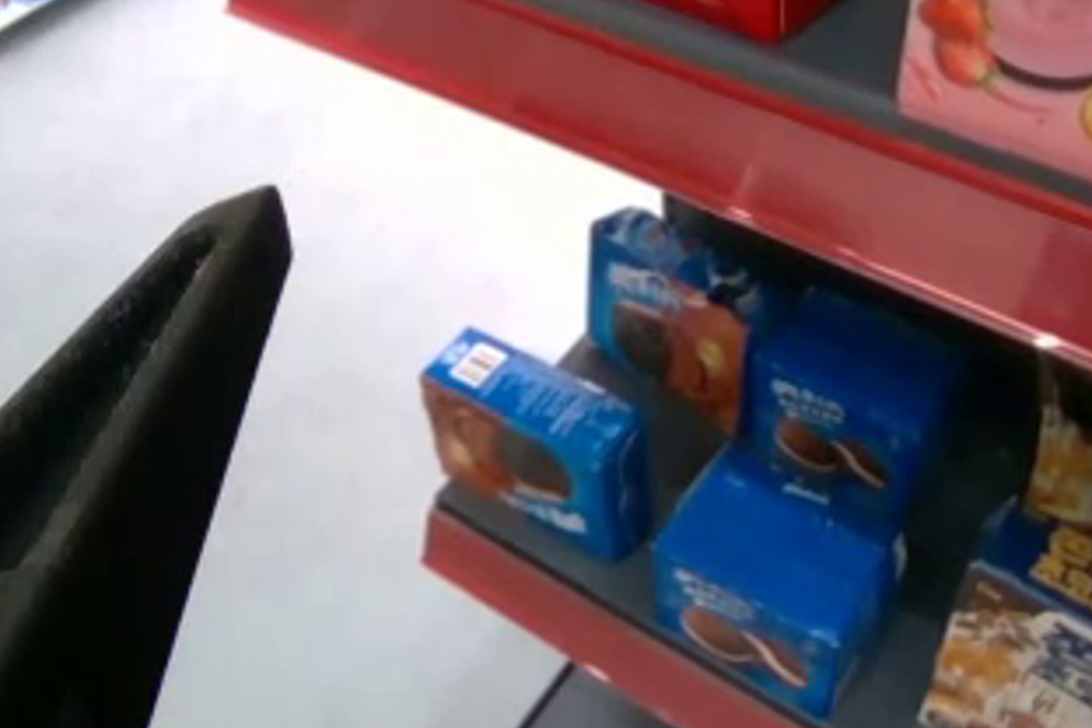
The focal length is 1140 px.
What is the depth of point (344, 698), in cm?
113.9
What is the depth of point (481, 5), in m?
0.361
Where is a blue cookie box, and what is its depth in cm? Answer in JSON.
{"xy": [551, 407], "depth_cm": 62.9}
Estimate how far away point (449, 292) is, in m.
1.496
